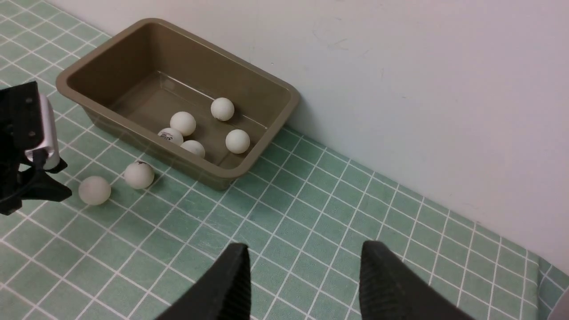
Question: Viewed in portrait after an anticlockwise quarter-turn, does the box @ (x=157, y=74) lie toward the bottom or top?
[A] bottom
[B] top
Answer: A

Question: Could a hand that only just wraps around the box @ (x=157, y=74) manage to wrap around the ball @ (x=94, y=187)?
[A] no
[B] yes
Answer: B

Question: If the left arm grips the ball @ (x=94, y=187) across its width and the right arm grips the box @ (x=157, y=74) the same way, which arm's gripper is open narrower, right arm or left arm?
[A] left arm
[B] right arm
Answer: A

